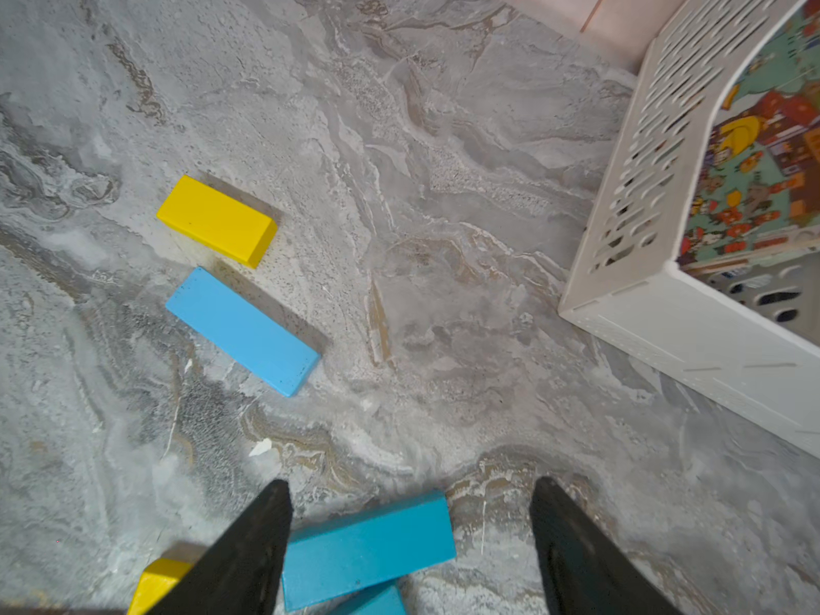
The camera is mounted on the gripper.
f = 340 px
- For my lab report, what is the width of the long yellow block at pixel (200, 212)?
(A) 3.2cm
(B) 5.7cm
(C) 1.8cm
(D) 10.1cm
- A
